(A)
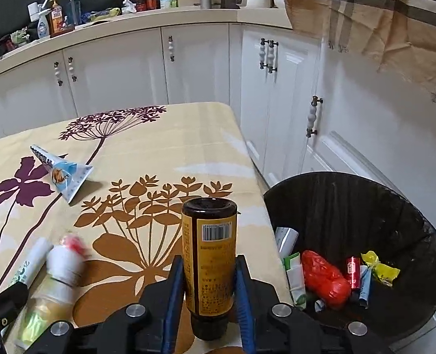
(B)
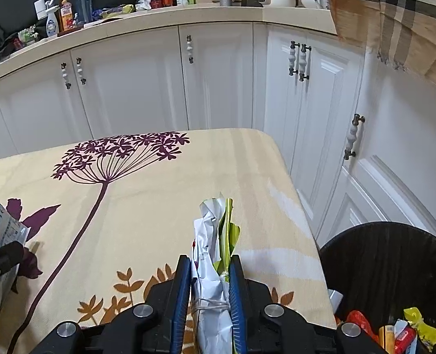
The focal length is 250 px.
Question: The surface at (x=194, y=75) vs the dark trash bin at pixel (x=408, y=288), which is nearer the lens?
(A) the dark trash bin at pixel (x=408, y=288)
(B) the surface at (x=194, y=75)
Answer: A

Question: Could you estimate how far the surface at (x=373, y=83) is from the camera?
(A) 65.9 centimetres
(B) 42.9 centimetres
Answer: B

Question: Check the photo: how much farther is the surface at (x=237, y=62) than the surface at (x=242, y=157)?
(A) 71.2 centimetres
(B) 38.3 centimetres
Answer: A

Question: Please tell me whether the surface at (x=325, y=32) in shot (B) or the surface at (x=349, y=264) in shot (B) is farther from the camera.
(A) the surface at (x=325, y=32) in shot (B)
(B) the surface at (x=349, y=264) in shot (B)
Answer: A

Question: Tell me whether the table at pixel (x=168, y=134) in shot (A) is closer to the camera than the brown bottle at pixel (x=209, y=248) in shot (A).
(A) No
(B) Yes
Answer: A

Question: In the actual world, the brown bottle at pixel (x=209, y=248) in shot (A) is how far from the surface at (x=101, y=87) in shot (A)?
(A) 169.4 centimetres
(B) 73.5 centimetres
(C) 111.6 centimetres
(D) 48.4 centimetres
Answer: C

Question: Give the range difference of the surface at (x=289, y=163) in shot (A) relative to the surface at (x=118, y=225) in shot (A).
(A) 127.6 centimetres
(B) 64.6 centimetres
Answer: B

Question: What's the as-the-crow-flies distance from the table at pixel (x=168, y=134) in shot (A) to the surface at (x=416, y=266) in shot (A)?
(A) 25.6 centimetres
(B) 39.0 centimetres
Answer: B

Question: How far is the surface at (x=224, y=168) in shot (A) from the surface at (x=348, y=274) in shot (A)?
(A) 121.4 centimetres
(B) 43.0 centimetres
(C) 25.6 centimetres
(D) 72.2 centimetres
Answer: C

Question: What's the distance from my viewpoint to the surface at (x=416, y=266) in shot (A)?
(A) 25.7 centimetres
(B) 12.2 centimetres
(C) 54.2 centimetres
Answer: A

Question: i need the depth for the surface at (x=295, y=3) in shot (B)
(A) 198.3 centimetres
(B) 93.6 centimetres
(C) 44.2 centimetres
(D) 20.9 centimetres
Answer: B

